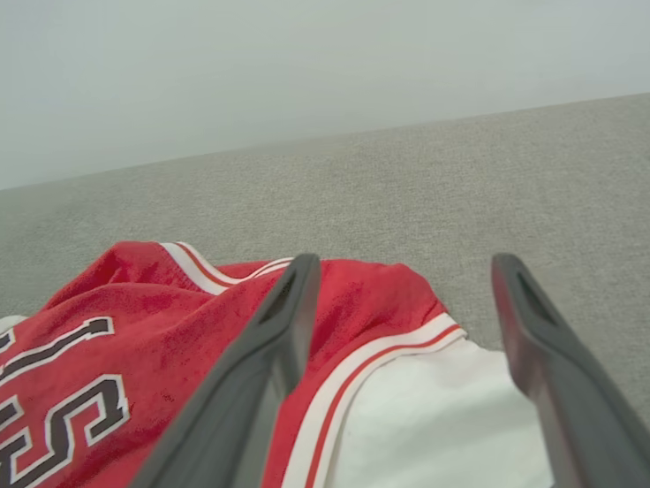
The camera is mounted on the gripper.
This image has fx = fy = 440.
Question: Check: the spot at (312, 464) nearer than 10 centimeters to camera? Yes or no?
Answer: no

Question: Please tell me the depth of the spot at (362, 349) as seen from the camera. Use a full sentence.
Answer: The depth of the spot at (362, 349) is 20.8 centimeters.

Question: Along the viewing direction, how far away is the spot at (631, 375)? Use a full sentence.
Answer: From the lens, the spot at (631, 375) is about 18.5 centimeters away.

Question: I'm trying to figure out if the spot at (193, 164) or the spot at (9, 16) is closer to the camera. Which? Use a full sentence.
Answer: Measured from the camera, the closer of the spot at (193, 164) and the spot at (9, 16) is the spot at (193, 164).

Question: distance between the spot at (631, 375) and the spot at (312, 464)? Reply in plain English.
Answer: Straight-line distance, the spot at (631, 375) to the spot at (312, 464): 15.5 centimeters.

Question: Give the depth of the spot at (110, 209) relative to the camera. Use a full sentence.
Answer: The range from the camera to the spot at (110, 209) is 44.6 centimeters.

